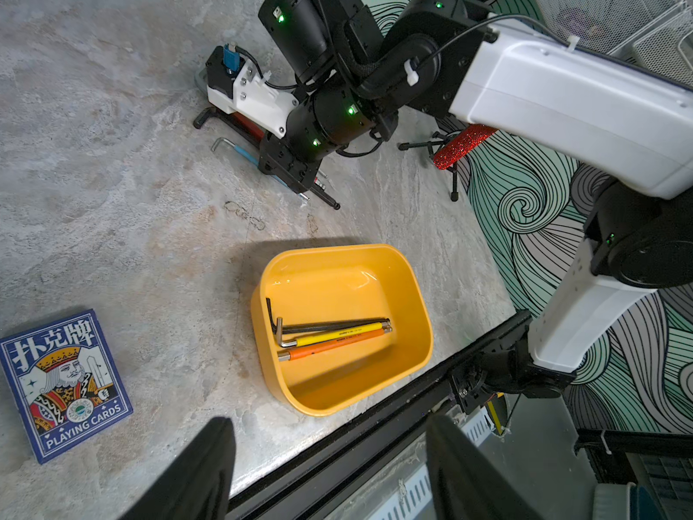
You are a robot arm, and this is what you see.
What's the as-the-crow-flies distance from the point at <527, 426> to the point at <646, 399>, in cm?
26.5cm
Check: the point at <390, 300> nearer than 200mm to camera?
no
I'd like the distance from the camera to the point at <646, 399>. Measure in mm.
634mm
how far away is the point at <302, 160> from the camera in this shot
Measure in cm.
35.3cm
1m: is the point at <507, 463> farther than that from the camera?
no
